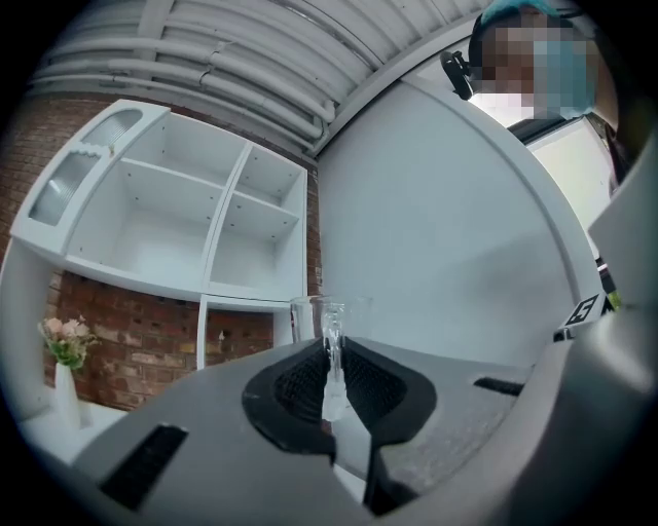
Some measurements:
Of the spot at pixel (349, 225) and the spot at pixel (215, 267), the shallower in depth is the spot at pixel (215, 267).
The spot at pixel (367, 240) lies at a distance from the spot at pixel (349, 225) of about 18.6 cm.
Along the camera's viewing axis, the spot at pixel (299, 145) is 133.6 cm out.
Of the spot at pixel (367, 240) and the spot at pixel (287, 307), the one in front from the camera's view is the spot at pixel (287, 307).
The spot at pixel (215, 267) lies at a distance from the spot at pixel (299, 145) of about 145.4 cm.
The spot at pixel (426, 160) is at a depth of 57.8 cm.
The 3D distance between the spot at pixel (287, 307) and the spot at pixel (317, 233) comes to 73.5 cm.
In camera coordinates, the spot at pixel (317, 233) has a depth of 110.0 cm.
